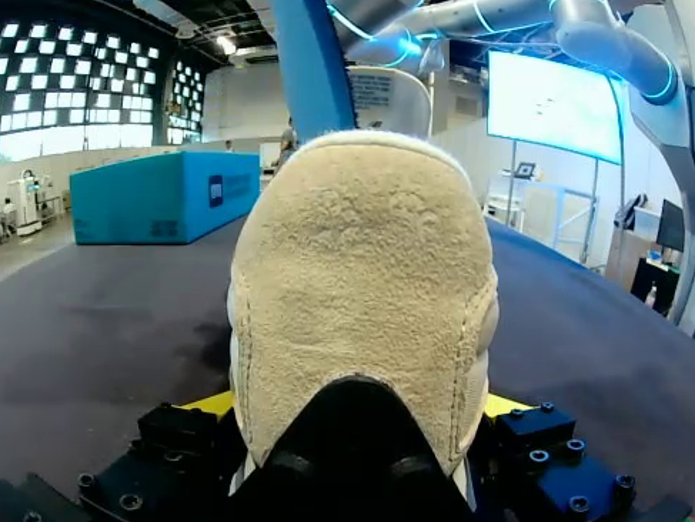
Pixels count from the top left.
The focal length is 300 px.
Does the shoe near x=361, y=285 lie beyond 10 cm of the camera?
no
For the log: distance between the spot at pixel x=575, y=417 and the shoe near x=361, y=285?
That's roughly 15.5 cm.
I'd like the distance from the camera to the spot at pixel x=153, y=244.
40.9 cm or so.
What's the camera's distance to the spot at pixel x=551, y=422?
Close to 6.4 cm.
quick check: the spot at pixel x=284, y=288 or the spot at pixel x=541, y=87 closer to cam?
The spot at pixel x=284, y=288, it seems.
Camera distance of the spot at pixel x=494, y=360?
It's roughly 17.4 cm from the lens.
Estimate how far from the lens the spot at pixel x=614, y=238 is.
Roughly 211.6 cm from the viewpoint.
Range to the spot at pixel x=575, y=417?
Estimated at 11.5 cm.
